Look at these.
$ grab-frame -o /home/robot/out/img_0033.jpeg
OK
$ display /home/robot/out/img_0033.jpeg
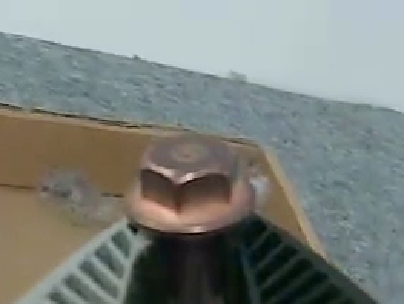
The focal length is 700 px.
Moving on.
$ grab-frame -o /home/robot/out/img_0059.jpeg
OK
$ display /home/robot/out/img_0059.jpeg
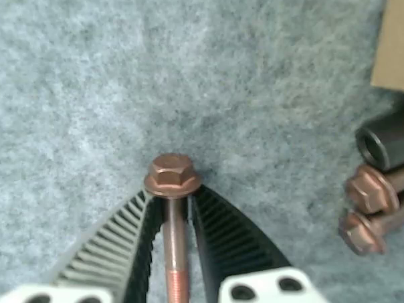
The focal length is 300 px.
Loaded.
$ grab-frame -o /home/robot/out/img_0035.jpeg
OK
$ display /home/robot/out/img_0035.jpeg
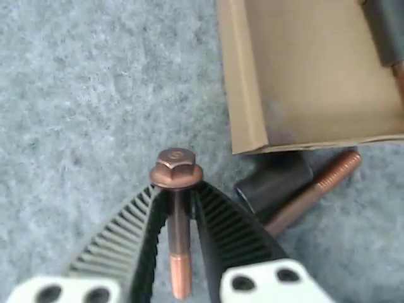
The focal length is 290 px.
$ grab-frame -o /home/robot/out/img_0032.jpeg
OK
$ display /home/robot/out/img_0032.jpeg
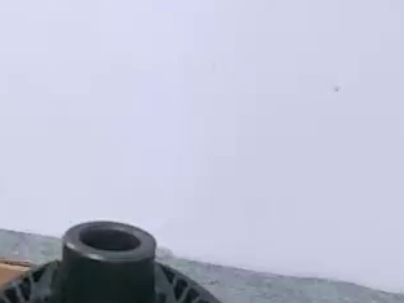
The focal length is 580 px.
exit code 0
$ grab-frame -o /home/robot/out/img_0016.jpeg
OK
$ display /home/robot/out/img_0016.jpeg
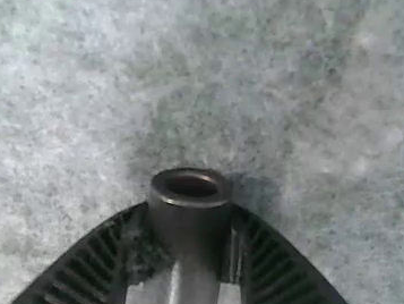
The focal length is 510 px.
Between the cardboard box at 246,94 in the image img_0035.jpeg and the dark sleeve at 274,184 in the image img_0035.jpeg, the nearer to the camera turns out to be the cardboard box.
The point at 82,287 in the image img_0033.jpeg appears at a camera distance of 4.2 inches.
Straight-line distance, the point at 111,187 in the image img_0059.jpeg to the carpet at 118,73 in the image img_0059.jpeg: 2.0 inches.
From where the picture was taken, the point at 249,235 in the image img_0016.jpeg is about 4.5 inches away.
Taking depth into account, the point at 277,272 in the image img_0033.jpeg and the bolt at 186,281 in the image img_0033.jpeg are 0.7 inches apart.
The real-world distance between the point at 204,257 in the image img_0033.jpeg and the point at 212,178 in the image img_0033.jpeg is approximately 0.5 inches.
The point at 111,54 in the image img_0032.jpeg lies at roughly 18.4 inches from the camera.
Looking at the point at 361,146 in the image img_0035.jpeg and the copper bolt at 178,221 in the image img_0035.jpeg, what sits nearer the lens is the copper bolt at 178,221 in the image img_0035.jpeg.
